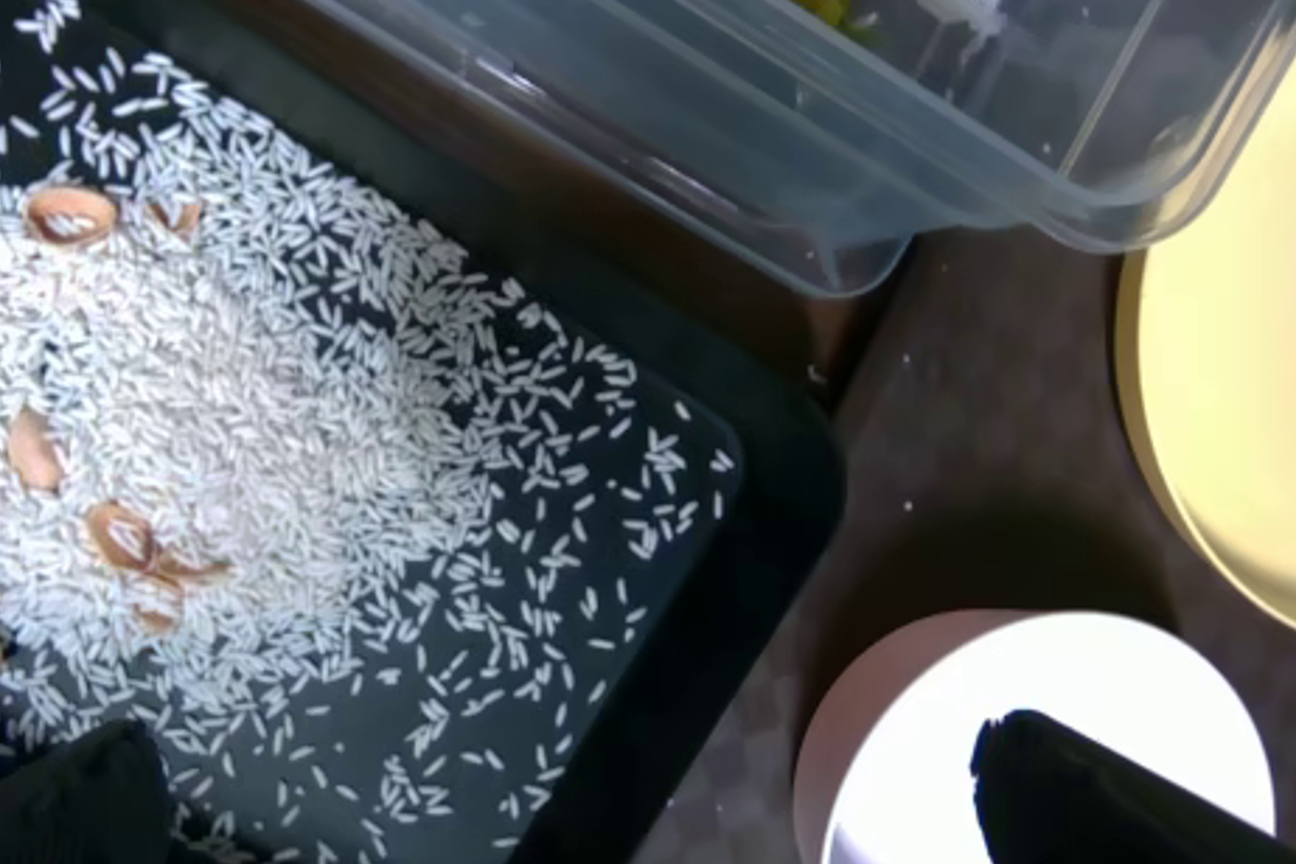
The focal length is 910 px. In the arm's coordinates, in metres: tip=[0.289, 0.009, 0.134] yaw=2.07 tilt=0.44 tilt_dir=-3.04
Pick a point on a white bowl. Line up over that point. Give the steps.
White bowl: at (1084, 666)
Spot straight below the gripper: (463, 544)
Offset right in the picture ≈ 0.162 m
Offset up in the picture ≈ -0.031 m
Picture right, in the arm's axes = (cos(yaw), sin(yaw)) = (cos(2.07), sin(2.07)) = (-0.479, 0.878)
Picture up, in the arm's axes = (-sin(yaw), cos(yaw)) = (-0.878, -0.479)
Move = offset right × picture right + offset up × picture up = 0.162 × (-0.479, 0.878) + (-0.031) × (-0.878, -0.479) = (-0.050, 0.157) m
Goal = tip + move = (0.289, 0.009) + (-0.050, 0.157) = (0.239, 0.166) m
Distance to move = √((-0.050)² + 0.157²) = 0.165 m
Lined up before moving (within 0.02 m)? 0.165 ≥ 0.02, so no
